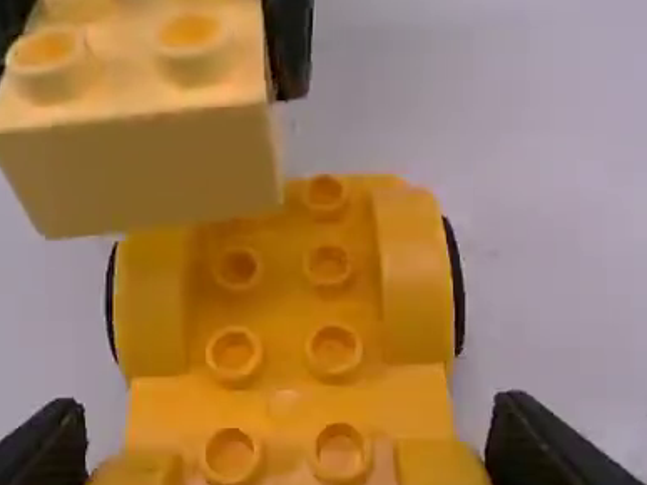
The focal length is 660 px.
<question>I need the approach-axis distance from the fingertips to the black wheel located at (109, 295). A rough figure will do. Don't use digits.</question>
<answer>Twenty-three millimetres</answer>
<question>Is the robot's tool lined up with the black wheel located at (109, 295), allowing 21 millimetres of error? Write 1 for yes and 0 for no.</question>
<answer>0</answer>
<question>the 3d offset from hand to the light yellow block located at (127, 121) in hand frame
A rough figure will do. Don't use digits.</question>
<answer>Eighteen millimetres left, forty-eight millimetres up, two millimetres back</answer>
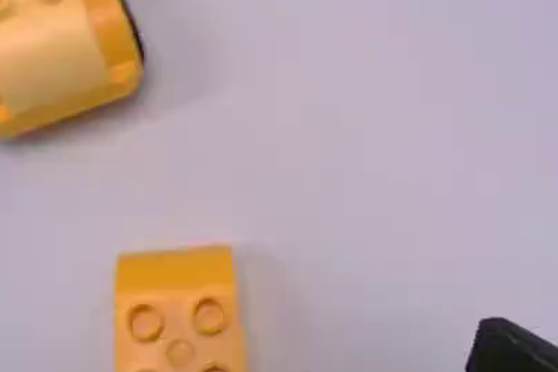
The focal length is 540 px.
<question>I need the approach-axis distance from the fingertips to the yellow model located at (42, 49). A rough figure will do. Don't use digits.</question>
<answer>Eighty-four millimetres</answer>
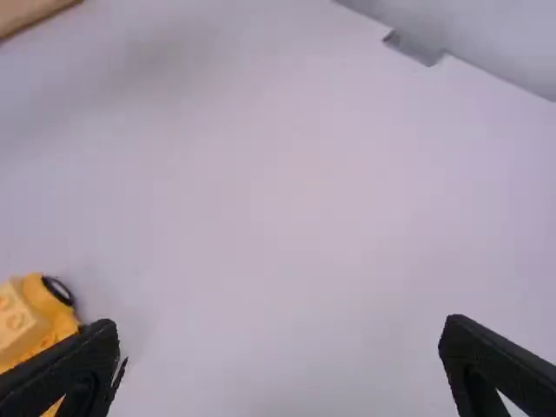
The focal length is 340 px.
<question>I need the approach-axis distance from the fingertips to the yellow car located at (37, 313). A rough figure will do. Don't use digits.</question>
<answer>Ninety millimetres</answer>
